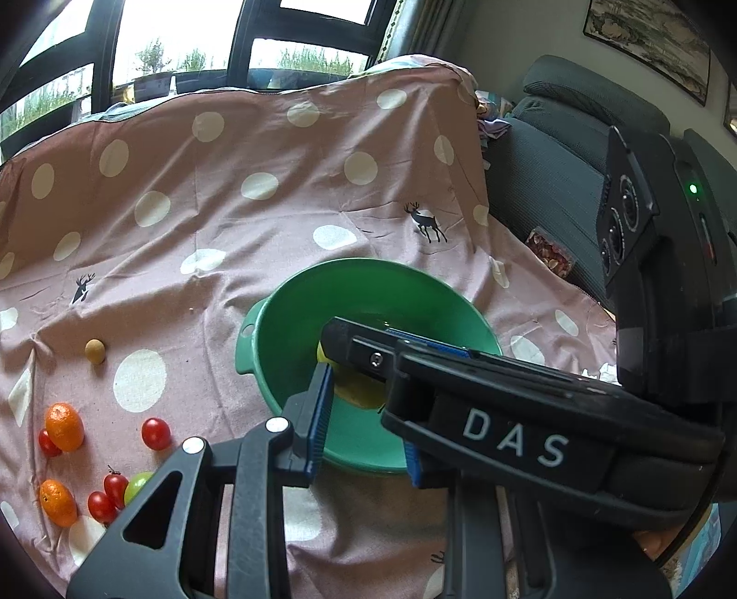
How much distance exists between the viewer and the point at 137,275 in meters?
0.27

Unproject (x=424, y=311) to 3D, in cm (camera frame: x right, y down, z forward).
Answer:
(5.8, 1.0, 30.1)

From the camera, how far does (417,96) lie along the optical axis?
49.2cm

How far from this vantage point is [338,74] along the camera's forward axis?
1.06 m

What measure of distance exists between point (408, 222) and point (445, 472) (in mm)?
492

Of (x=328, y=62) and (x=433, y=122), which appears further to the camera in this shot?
(x=328, y=62)

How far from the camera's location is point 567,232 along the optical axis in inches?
20.85

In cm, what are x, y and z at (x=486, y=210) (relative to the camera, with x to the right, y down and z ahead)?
(27.4, -21.4, 59.9)

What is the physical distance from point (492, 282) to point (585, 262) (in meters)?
0.29

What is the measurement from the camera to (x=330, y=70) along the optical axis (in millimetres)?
1024

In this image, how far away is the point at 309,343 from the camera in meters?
0.27

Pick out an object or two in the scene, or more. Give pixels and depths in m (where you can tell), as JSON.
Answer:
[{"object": "bowl", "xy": [258, 332], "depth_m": 0.190}, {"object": "grey sofa", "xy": [553, 194], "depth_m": 0.558}, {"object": "tan ball", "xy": [95, 351]}, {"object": "small green fruit", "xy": [138, 484]}, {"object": "pink dotted cloth", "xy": [231, 231], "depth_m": 0.383}]

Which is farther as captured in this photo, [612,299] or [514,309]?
[514,309]

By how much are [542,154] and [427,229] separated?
1.521ft

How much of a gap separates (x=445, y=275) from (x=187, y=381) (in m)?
0.39

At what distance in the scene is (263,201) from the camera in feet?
1.42

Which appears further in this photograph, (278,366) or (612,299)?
(278,366)

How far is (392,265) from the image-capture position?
0.933ft
